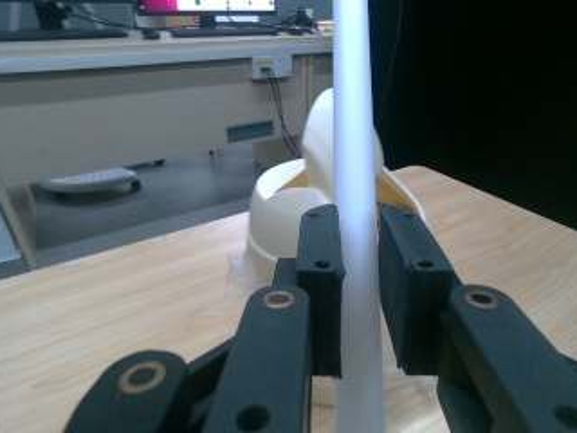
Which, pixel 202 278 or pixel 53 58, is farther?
pixel 53 58

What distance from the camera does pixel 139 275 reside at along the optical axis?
46.5cm

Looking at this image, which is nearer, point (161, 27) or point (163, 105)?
point (163, 105)

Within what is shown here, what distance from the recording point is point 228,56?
1.483 m

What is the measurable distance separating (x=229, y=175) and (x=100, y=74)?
94.3 centimetres

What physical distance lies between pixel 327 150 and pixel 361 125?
106 millimetres

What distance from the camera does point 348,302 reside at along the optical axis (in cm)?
10.3

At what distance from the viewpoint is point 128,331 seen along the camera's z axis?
0.386 metres

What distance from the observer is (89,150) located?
1.425 meters

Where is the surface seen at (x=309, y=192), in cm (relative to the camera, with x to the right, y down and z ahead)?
(1.3, -1.5, 23.9)

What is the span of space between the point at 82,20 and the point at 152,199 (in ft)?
2.792

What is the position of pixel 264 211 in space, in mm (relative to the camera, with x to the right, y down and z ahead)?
(-15, -3, 256)

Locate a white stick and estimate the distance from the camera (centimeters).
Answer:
(356, 181), 11.8 centimeters

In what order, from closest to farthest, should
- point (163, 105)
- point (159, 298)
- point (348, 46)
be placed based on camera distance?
point (348, 46) < point (159, 298) < point (163, 105)

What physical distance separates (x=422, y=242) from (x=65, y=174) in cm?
157.0

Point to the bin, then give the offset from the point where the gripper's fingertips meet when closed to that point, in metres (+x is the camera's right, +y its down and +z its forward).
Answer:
(287,211), offset (-0.018, -0.010, 0.132)

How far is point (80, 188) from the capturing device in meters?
1.914

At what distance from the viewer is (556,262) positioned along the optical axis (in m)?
0.460

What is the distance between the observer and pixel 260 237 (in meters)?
0.262
